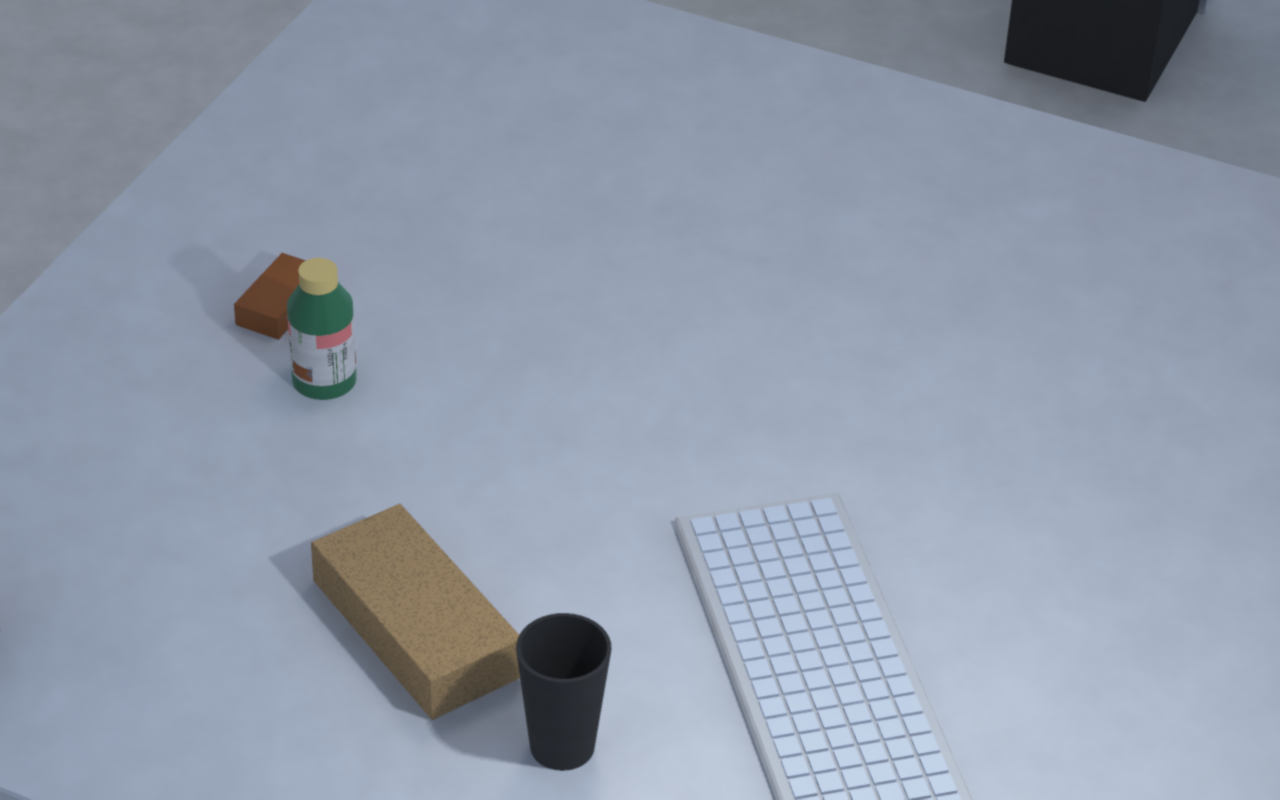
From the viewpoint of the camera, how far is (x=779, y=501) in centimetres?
223.2

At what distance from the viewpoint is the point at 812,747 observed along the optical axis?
6.694 ft

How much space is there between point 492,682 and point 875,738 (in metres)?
0.276

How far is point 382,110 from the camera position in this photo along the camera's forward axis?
262.2 cm

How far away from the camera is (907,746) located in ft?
6.704

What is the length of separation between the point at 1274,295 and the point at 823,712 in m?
0.643

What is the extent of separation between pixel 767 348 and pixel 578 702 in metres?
0.495

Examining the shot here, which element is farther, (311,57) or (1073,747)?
(311,57)

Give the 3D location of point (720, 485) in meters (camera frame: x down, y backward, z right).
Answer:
(0.066, -2.264, 0.062)

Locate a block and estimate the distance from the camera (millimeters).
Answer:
(269, 298), 2384 millimeters

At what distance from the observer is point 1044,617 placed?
2166 mm

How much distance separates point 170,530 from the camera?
2.210m

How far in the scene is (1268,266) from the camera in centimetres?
248.8

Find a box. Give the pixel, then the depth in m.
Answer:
[416,610], 2.096 m

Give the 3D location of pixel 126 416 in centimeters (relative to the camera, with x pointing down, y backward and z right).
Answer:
(1.3, -230.5, -40.5)

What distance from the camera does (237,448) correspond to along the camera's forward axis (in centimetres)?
228.1

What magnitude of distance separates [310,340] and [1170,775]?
0.741 m

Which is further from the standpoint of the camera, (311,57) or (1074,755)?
(311,57)

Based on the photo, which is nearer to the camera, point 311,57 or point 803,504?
point 803,504
